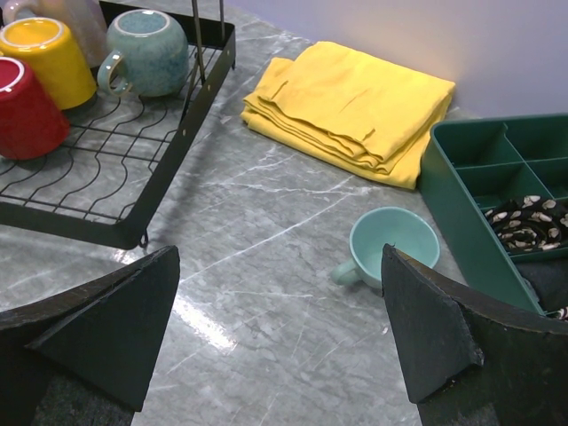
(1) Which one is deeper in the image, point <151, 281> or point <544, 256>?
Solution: point <544, 256>
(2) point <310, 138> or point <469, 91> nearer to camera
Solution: point <310, 138>
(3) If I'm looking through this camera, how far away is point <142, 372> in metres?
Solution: 0.113
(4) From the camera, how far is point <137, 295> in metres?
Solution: 0.110
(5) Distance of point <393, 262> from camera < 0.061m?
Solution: No.
